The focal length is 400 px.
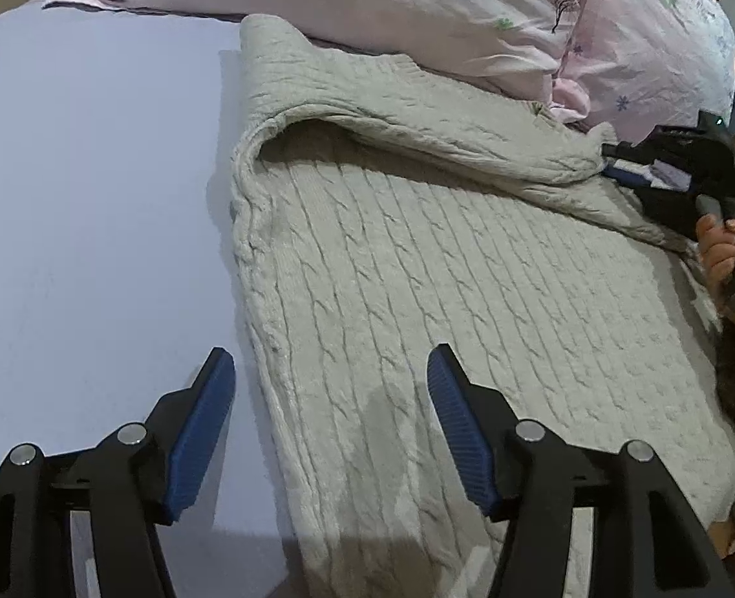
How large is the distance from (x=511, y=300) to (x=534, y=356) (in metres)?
0.03

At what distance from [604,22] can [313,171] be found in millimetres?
471

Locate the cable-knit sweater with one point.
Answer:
(450, 299)

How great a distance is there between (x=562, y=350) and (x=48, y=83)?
34.8 cm

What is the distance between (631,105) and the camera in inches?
16.84

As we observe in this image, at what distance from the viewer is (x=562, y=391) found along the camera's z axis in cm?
17.5

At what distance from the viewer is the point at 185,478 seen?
7.4 cm

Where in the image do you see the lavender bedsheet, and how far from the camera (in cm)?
(10, 195), 12.5 cm

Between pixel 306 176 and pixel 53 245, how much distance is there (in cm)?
12.6

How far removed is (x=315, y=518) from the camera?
0.11 meters

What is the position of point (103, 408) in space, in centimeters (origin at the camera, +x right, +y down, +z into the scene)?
(-8.5, 3.9, 10.7)

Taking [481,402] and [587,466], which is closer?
[587,466]

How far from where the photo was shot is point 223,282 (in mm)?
150

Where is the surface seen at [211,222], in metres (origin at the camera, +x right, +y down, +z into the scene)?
(-0.068, -0.033, 0.162)

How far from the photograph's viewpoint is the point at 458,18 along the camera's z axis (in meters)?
0.32

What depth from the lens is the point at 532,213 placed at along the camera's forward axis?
0.26 m

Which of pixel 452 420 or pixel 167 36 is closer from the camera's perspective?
pixel 452 420

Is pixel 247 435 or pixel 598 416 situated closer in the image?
pixel 247 435

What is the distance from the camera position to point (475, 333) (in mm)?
176
